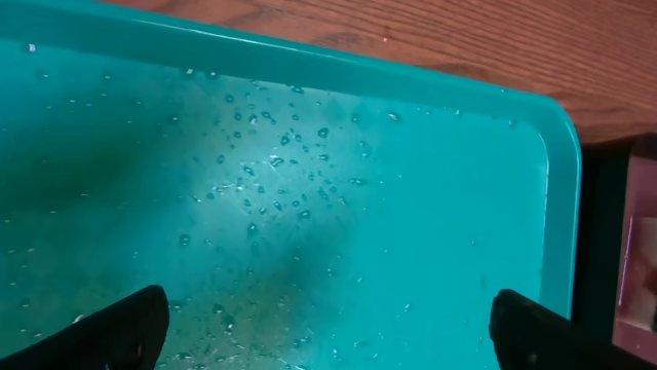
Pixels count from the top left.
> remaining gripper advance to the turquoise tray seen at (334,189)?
I'd say 0.091 metres.
